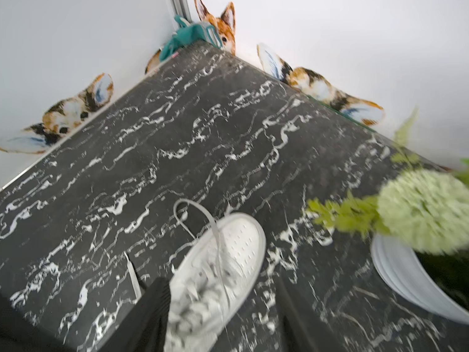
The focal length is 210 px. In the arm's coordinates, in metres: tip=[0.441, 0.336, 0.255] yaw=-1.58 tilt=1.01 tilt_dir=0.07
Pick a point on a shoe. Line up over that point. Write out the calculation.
Shoe: at (223, 260)
Spot straight below the gripper: (243, 297)
Error right in the picture ≈ -0.022 m
Error up in the picture ≈ 0.038 m
Picture right, in the arm's axes = (cos(yaw), sin(yaw)) = (cos(-1.58), sin(-1.58)) = (-0.009, -1.000)
Picture up, in the arm's axes = (-sin(yaw), cos(yaw)) = (1.000, -0.009)
Move = error right · picture right + error up · picture up = -0.022 · (-0.009, -1.000) + 0.038 · (1.000, -0.009) = (0.038, 0.022) m
Target = tip + move = (0.441, 0.336) + (0.038, 0.022) = (0.479, 0.358) m
Length of the move = √(0.038² + 0.022²) = 0.044 m
Lined up already (within 0.02 m)? 0.044 ≥ 0.02, so no
